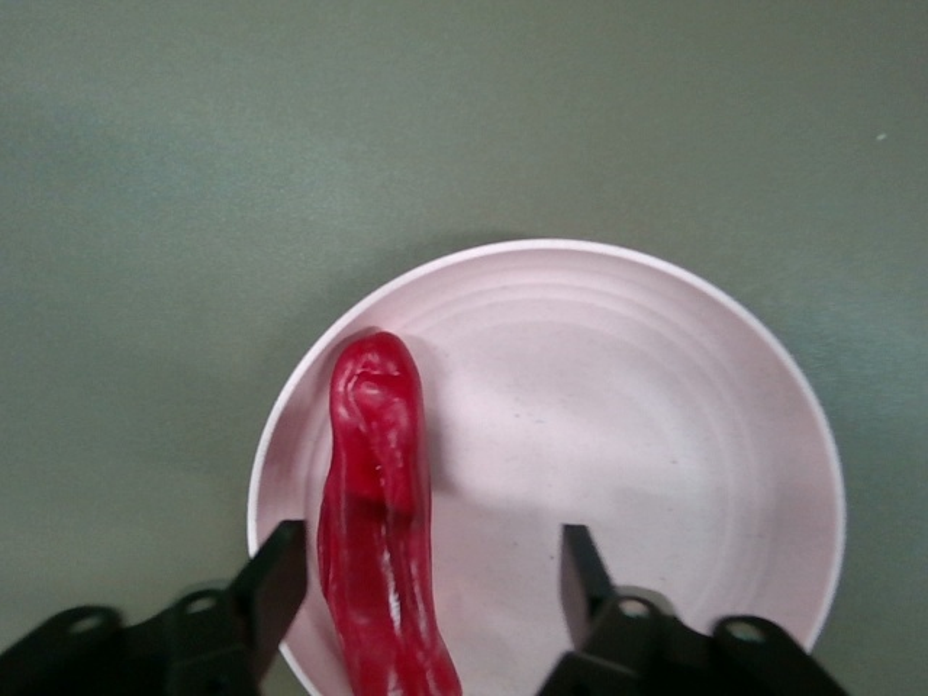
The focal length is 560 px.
Q: Compute the depth of the pink plate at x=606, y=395 in camera coordinates. Tell me briefly.
A: 7.9 in from the camera.
Q: Compute the depth of the red chili pepper in camera coordinates. Tell me briefly.
A: 6.9 in from the camera.
Q: In this camera frame, is the red chili pepper above or below where the gripper is pointing, i.e. should it move up or down? Answer in a sentence.
A: Head up to aim at the red chili pepper.
